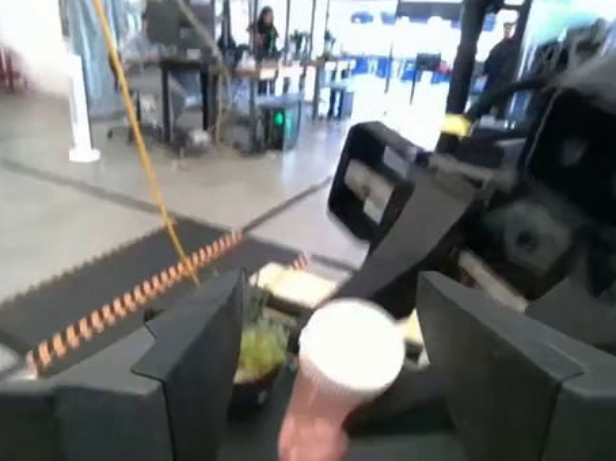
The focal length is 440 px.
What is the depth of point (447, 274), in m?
0.17
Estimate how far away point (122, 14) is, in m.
5.01
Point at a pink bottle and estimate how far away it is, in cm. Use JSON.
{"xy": [350, 357], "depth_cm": 11.0}
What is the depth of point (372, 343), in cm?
11.3
